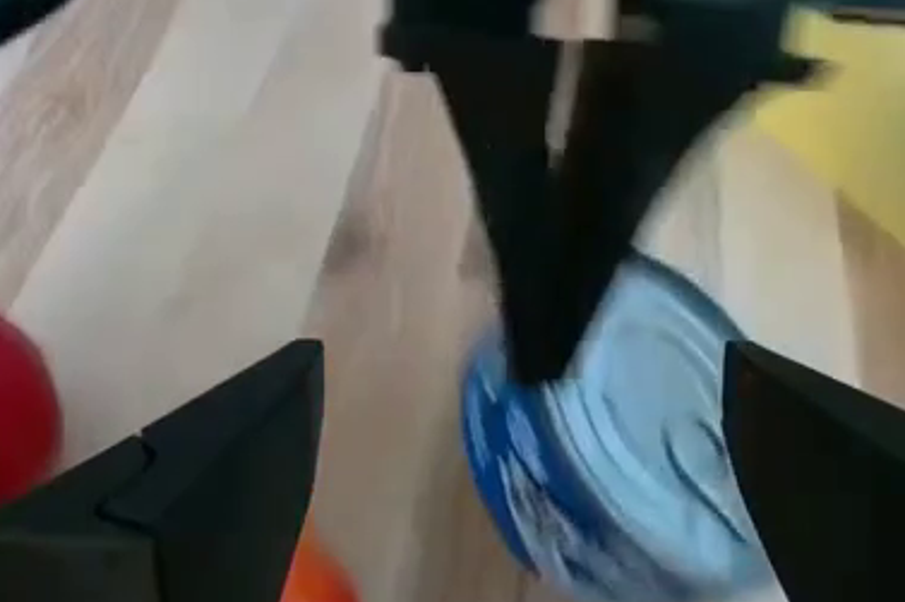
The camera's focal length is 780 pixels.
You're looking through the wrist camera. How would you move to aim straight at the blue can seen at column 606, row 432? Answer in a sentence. The lateral and vertical move bringing the gripper in line with the blue can seen at column 606, row 432 is 23 millimeters right and 44 millimeters down.
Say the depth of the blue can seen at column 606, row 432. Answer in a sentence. Relative to the camera, the blue can seen at column 606, row 432 sits at a depth of 171 millimeters.
